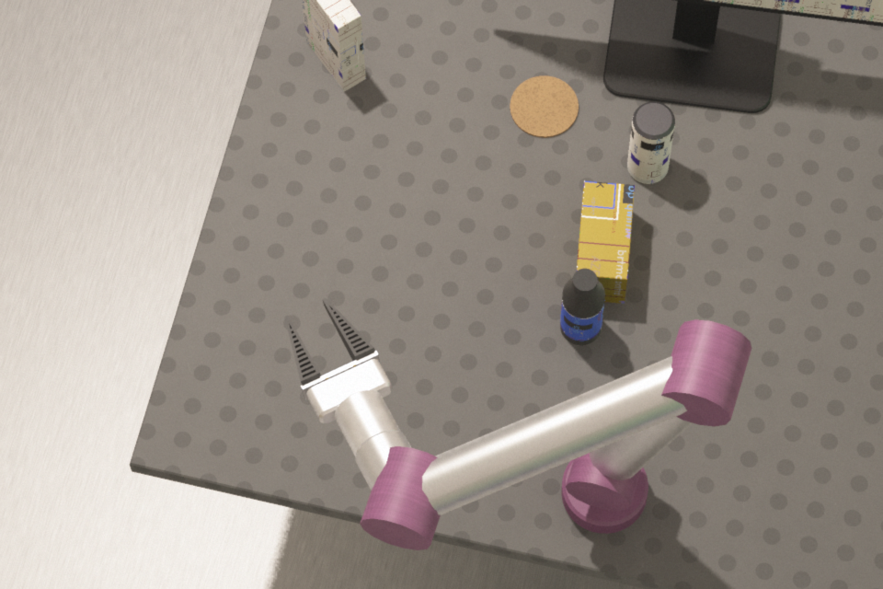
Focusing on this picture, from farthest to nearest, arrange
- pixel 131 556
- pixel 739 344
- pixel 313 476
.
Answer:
pixel 131 556 > pixel 313 476 > pixel 739 344

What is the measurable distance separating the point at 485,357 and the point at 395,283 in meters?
0.15

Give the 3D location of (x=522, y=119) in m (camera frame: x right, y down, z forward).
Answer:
(0.106, -0.227, 3.525)

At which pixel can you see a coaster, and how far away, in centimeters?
(544, 107), 353.1 centimeters

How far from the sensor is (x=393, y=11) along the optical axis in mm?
3596

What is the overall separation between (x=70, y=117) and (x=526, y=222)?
4.027 ft

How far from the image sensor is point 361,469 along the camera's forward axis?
9.705ft

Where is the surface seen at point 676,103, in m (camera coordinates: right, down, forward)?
(0.306, -0.248, 3.533)

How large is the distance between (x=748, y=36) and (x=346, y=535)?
1070mm

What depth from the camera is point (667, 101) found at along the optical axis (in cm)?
353.2

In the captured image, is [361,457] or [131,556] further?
[131,556]

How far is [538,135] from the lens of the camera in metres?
3.52

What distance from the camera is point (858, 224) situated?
11.363 feet

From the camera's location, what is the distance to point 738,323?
11.187 feet

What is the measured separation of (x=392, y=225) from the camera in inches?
136.62

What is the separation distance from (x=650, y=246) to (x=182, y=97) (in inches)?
49.12

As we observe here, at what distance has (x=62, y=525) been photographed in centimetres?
416.2

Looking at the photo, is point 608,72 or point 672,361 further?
point 608,72
